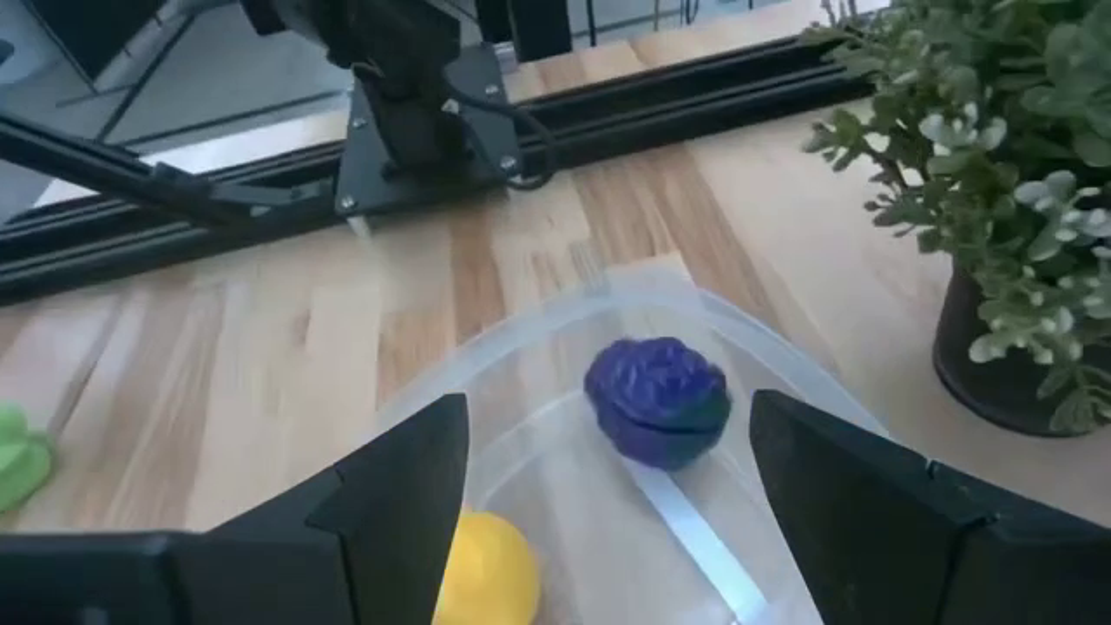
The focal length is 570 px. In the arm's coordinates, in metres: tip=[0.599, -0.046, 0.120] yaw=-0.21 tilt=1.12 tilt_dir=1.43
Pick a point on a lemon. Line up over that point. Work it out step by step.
Lemon: at (492, 575)
Spot straight below the gripper: (634, 608)
Offset right in the picture ≈ -0.043 m
Offset up in the picture ≈ -0.002 m
Picture right, in the arm's axes = (cos(yaw), sin(yaw)) = (cos(-0.21), sin(-0.21)) = (0.978, -0.208)
Picture up, in the arm's axes = (-sin(yaw), cos(yaw)) = (0.208, 0.978)
Move = offset right × picture right + offset up × picture up = -0.043 × (0.978, -0.208) + (-0.002) × (0.208, 0.978) = (-0.042, 0.007) m
Goal = tip + move = (0.599, -0.046) + (-0.042, 0.007) = (0.557, -0.039) m
Distance to move = √((-0.042)² + 0.007²) = 0.043 m
Lined up before moving (within 0.02 m)? 0.043 ≥ 0.02, so no
